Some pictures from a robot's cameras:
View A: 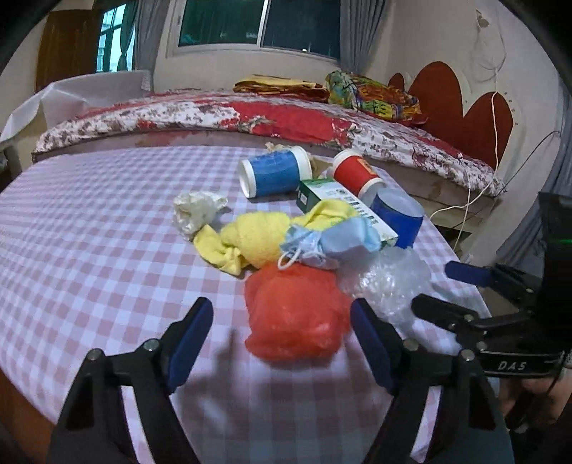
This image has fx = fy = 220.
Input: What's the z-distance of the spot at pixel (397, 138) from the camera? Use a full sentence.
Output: Judging by eye, the spot at pixel (397, 138) is 518 mm from the camera.
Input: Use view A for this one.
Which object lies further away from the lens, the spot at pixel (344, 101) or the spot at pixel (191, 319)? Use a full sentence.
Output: Of the spot at pixel (344, 101) and the spot at pixel (191, 319), the more distant from the viewpoint is the spot at pixel (344, 101).
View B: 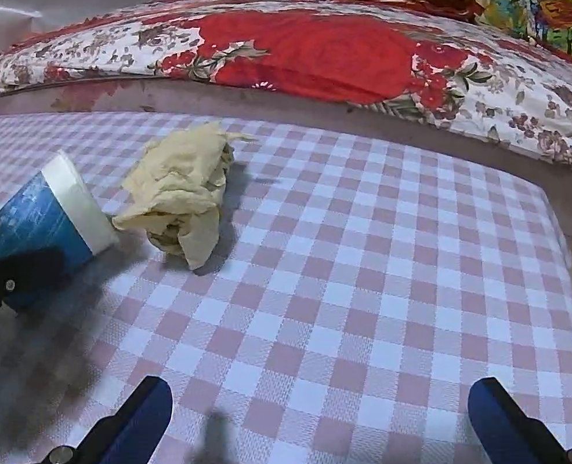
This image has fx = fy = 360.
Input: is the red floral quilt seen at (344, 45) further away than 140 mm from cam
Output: yes
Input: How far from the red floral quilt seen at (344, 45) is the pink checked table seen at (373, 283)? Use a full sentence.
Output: In the real scene, the pink checked table seen at (373, 283) and the red floral quilt seen at (344, 45) are separated by 265 mm, point to point.
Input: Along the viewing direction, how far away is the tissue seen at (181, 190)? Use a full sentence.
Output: The distance between the lens and the tissue seen at (181, 190) is 171 mm.
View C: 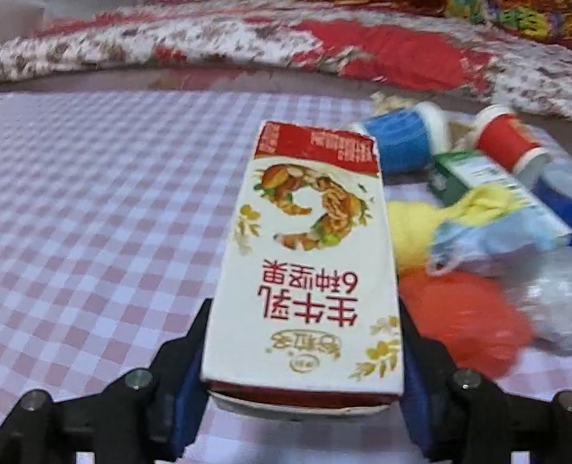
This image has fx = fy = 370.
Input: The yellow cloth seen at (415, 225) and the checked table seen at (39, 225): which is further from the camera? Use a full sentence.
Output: Of the yellow cloth seen at (415, 225) and the checked table seen at (39, 225), the one sitting further away is the checked table.
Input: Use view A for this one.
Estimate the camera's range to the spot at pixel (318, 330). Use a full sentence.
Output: The distance between the lens and the spot at pixel (318, 330) is 97 mm.
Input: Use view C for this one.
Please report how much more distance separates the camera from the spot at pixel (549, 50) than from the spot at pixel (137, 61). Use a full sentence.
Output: Depth-wise, the spot at pixel (549, 50) exceeds the spot at pixel (137, 61) by 294 mm.
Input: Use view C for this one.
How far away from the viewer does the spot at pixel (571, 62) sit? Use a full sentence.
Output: In camera coordinates, the spot at pixel (571, 62) has a depth of 701 mm.
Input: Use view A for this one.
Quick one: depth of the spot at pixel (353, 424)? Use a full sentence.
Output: The estimated depth of the spot at pixel (353, 424) from the camera is 103 mm.
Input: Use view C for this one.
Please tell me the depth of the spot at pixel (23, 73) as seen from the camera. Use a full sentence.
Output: Judging by eye, the spot at pixel (23, 73) is 565 mm from the camera.
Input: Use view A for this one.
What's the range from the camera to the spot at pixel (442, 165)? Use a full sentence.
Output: The distance between the lens and the spot at pixel (442, 165) is 515 mm.
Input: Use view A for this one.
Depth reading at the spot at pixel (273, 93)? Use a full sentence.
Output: The depth of the spot at pixel (273, 93) is 938 mm.
